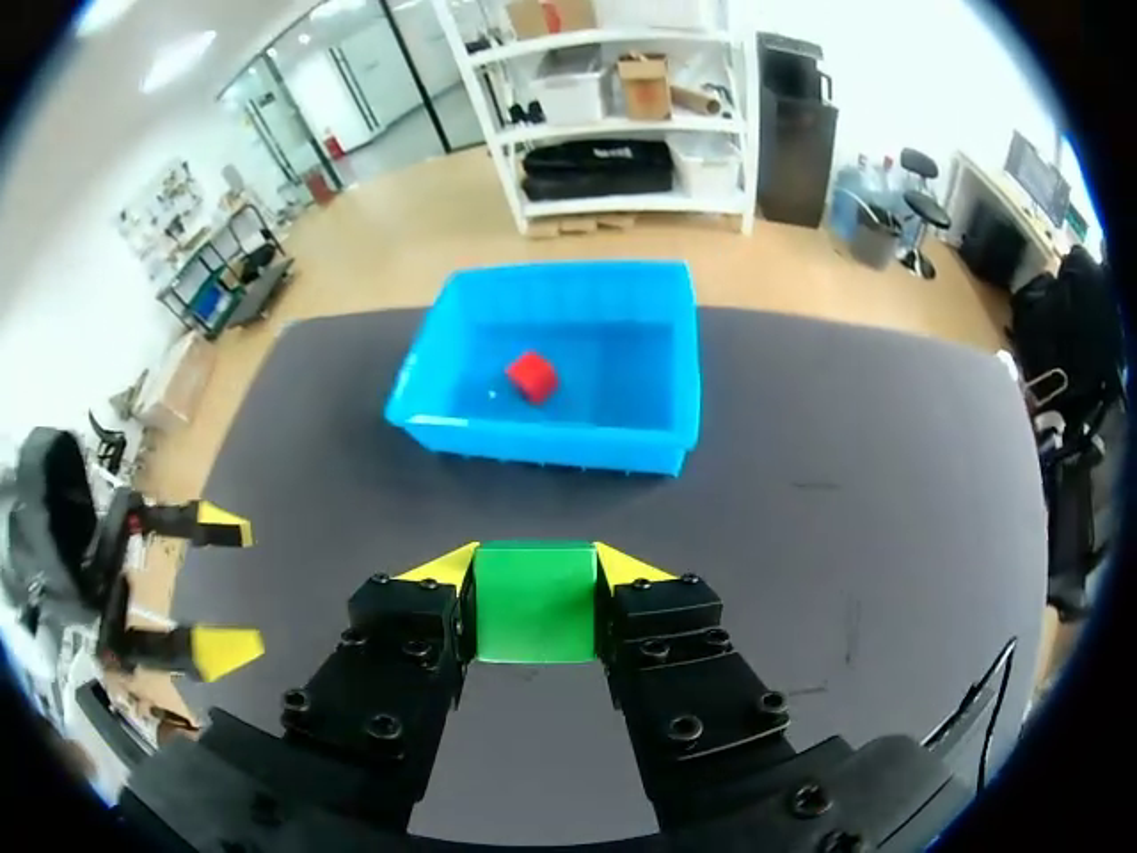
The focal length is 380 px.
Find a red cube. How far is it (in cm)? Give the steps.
Location: (530, 377)
Edges: (516, 359), (551, 395)
Span in pixels = sqrt((551 - 516)^2 + (395 - 359)^2) = 50 px
Actual span: about 4.2 cm
Distance from the camera = focal length * actual span / span in pixels = 380 * 4.2 / 50 = 31.9 cm
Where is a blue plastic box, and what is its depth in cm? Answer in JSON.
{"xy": [533, 441], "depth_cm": 25.4}
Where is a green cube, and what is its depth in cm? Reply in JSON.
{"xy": [533, 603], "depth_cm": 9.4}
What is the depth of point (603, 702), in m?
0.200
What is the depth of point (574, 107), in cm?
108.8
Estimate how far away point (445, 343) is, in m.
0.335
